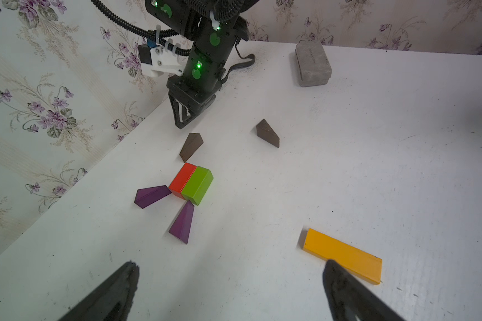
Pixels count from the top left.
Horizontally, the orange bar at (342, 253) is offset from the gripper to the right.
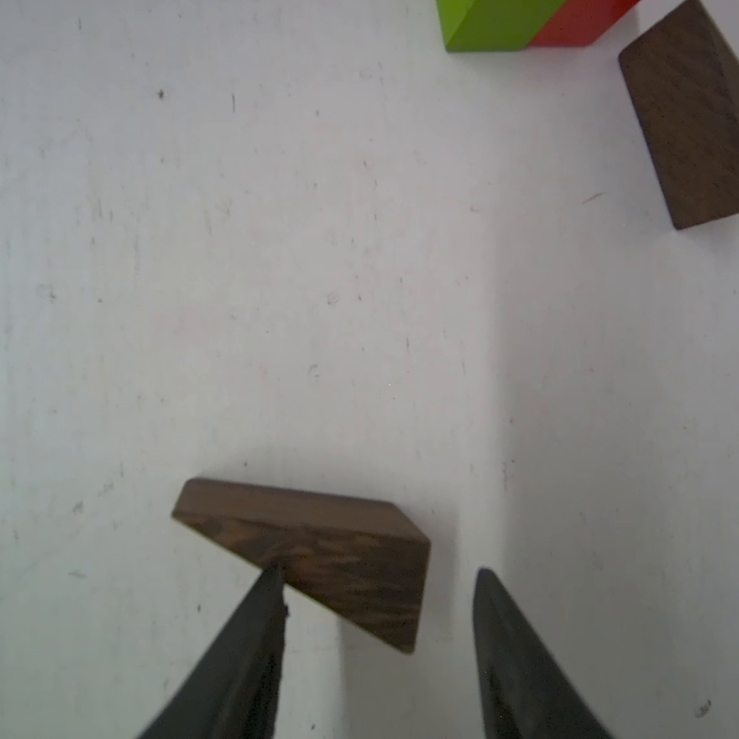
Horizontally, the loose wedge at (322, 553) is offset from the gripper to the left.
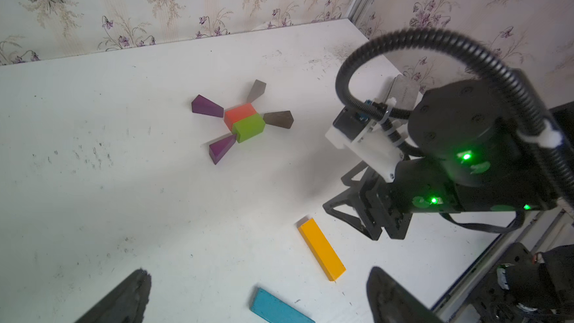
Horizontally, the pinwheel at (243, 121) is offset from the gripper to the left.
